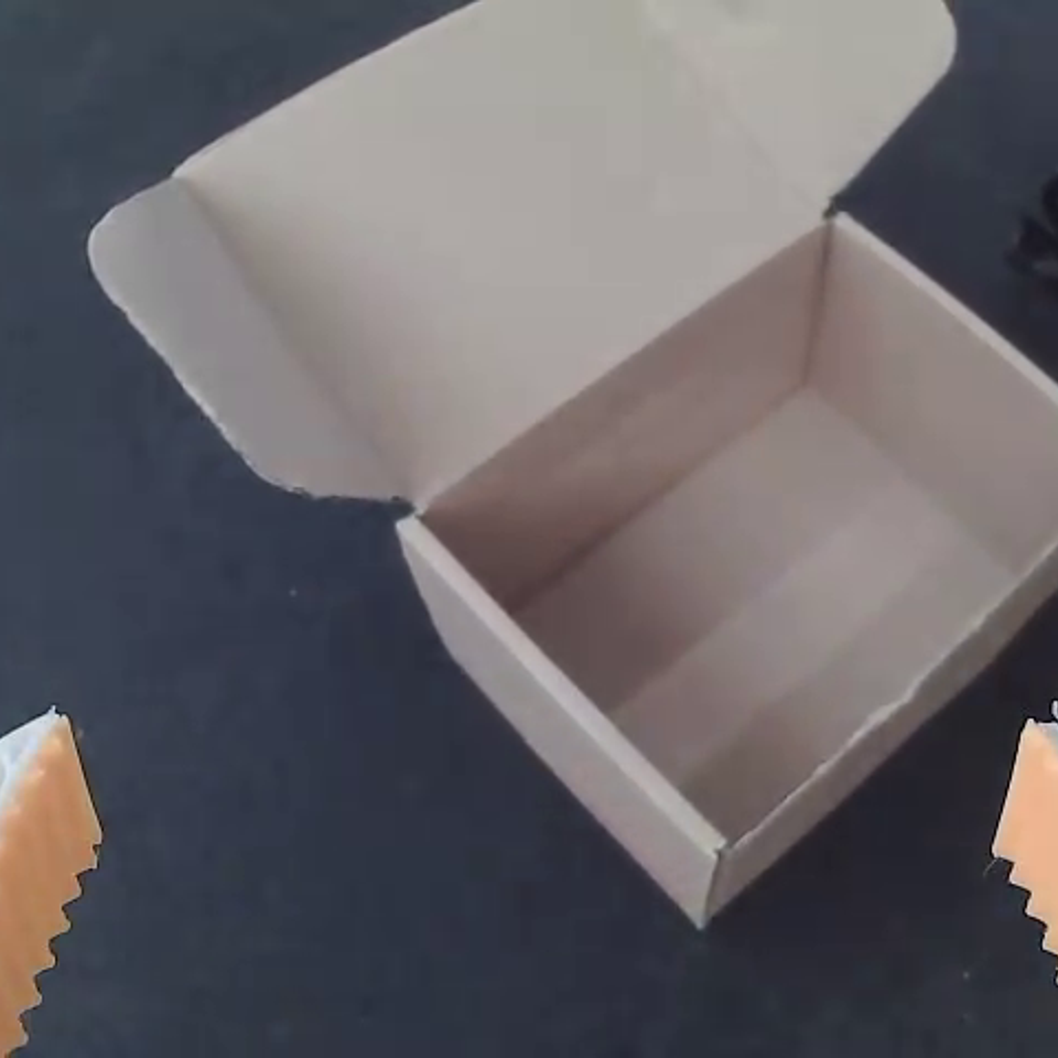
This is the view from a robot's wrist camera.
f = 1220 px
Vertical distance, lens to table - 36.9 cm
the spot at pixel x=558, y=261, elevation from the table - 10.5 cm
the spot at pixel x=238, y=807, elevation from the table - 0.0 cm
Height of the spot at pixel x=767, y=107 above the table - 11.5 cm
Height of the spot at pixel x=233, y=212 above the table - 13.4 cm
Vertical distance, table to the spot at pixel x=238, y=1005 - 0.0 cm
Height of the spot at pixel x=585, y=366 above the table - 9.4 cm
